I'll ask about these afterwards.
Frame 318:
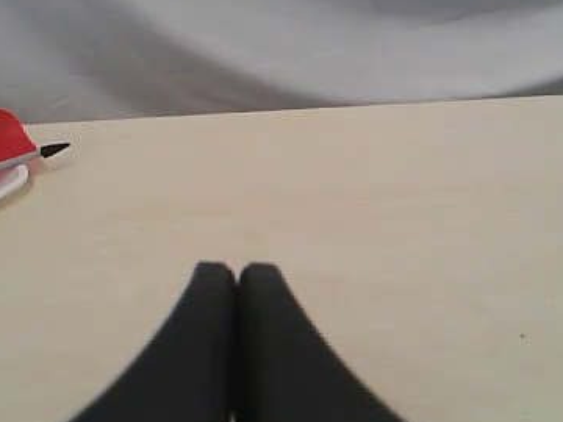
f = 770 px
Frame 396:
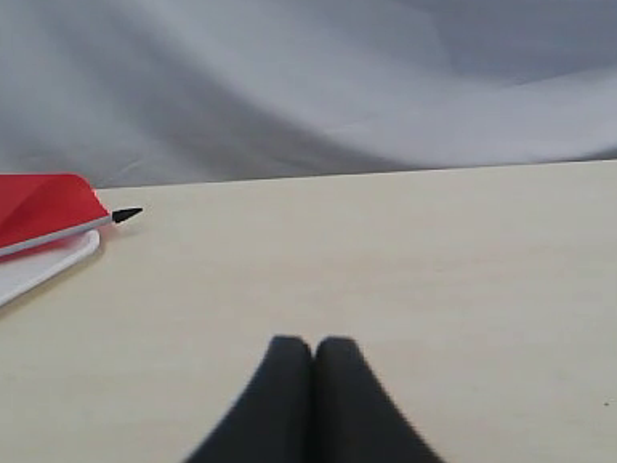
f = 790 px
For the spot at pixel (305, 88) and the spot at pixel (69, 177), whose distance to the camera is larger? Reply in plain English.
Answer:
That would be the spot at pixel (305, 88).
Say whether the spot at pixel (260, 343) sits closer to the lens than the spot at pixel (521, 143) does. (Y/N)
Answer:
Y
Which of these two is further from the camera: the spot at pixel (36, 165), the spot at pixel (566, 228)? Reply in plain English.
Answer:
The spot at pixel (36, 165), it's more distant.
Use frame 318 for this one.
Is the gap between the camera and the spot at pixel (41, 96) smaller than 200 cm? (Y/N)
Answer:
Y
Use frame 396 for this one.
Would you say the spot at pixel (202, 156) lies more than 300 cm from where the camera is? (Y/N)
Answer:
N
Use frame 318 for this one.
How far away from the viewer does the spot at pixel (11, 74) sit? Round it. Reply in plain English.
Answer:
Around 113 cm.
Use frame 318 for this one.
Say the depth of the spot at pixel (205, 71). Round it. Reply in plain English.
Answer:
The camera is 119 cm from the spot at pixel (205, 71).
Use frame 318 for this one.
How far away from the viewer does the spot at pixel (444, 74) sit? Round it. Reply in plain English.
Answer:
127 cm or so.
